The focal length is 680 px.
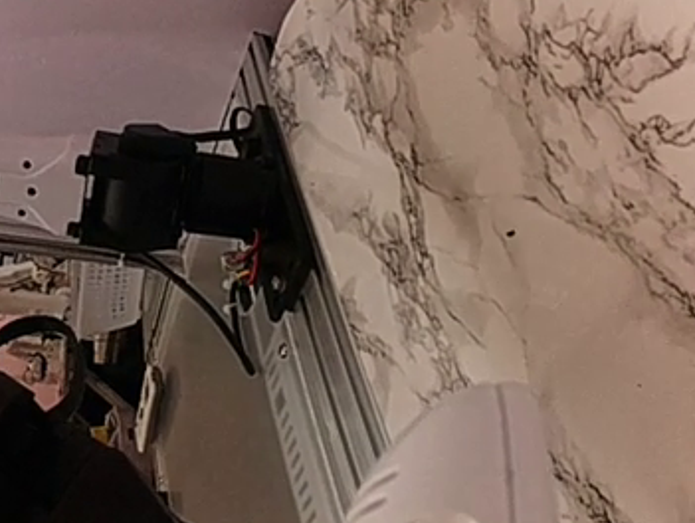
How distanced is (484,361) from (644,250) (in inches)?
3.67

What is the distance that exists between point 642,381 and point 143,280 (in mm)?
941

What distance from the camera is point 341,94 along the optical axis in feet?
1.451

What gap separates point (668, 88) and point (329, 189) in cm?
26.8

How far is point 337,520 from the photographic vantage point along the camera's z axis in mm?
377

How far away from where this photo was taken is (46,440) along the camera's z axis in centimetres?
14.3

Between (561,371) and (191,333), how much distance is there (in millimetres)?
566

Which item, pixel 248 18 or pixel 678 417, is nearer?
pixel 678 417

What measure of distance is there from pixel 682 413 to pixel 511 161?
12.9 cm

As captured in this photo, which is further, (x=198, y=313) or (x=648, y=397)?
(x=198, y=313)

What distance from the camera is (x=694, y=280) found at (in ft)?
0.614

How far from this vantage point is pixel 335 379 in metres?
0.403

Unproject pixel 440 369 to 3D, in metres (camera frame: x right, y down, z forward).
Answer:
(0.042, 0.049, 0.305)

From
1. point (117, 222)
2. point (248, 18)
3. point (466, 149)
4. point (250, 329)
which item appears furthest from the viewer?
point (248, 18)

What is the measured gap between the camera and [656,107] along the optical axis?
8.07 inches

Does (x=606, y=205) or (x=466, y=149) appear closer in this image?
(x=606, y=205)

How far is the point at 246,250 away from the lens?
53.3 centimetres

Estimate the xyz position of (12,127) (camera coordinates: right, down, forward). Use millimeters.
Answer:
(-368, -141, 676)

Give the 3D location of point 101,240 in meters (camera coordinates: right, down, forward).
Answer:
(-0.169, -0.013, 0.450)

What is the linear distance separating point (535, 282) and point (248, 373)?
1.071ft

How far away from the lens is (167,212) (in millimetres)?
470

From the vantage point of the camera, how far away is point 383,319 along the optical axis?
35.8cm

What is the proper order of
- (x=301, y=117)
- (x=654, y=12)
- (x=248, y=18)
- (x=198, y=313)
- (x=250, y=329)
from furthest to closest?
1. (x=198, y=313)
2. (x=248, y=18)
3. (x=250, y=329)
4. (x=301, y=117)
5. (x=654, y=12)
